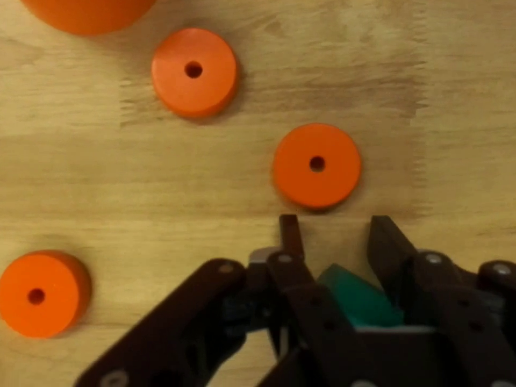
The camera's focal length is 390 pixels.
Placing cropped thumbnails of the orange cup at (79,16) and the orange disc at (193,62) side by side in their original left-to-right order, which would be at the left end, the orange disc or the orange cup?
the orange cup
After the wrist spins the camera half a turn around its viewing axis, where would the orange cup be relative to the orange disc: left or right?
right
